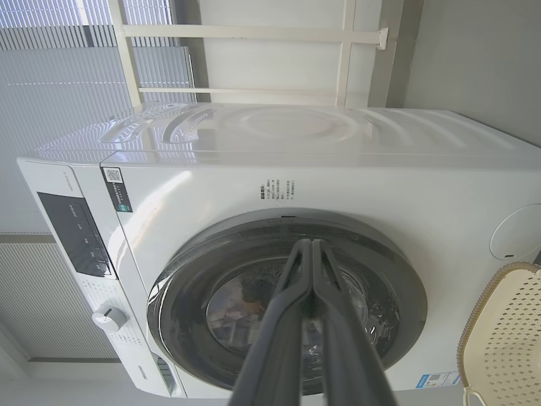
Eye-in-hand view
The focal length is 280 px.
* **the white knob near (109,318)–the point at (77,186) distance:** 250mm
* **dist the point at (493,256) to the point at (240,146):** 434mm
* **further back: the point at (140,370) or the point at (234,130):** The point at (140,370)
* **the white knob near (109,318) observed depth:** 507mm
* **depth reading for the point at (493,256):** 397mm
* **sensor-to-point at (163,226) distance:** 407mm
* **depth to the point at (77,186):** 393mm
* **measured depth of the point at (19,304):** 1641mm
